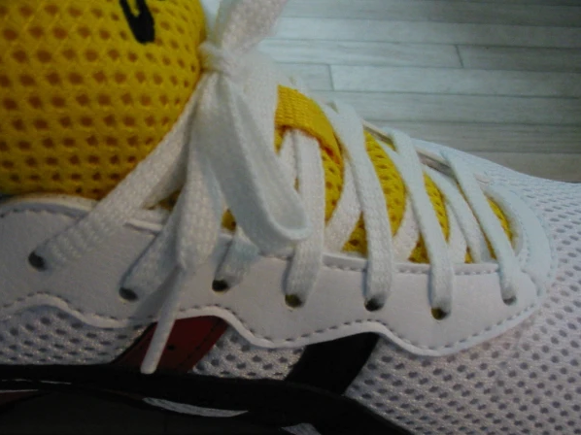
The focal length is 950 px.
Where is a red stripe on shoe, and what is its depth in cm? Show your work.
Location: (178, 345)
Opposite edges: (115, 365), (226, 328)
Apparent span = sqrt((226 - 115)^2 + (365 - 328)^2) = 117 px
Actual span: about 2.8 cm
Depth = focal length * actual span / apparent span = 950 * 2.8 / 117 = 22.7 cm
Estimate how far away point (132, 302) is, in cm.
21.7
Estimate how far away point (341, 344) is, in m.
0.232
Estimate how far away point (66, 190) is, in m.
0.204
